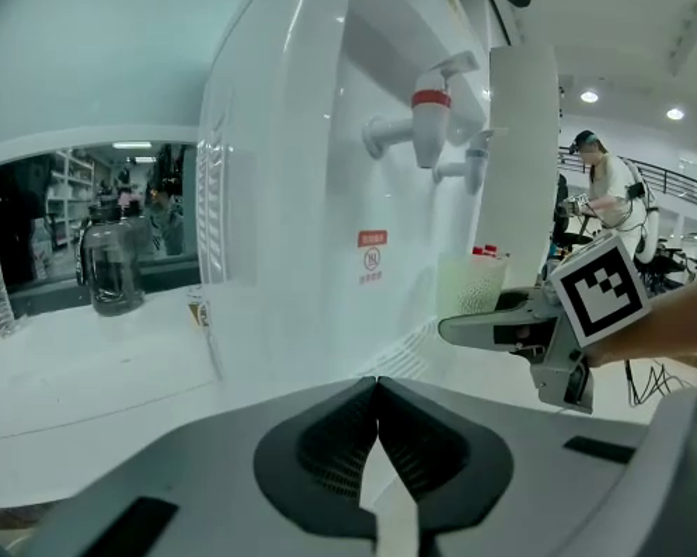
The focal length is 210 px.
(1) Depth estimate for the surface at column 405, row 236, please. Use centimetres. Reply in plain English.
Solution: Looking through the camera, the surface at column 405, row 236 is about 19.5 centimetres away.
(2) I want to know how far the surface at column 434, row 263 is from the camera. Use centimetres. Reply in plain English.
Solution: The range from the camera to the surface at column 434, row 263 is 25.2 centimetres.
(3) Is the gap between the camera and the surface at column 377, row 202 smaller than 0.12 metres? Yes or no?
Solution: No.
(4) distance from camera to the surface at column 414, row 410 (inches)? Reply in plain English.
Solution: In this image, the depth of the surface at column 414, row 410 is roughly 3.0 inches.
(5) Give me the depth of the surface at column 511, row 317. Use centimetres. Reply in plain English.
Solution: In camera coordinates, the surface at column 511, row 317 has a depth of 15.1 centimetres.
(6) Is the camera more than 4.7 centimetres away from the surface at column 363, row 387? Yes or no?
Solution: Yes.
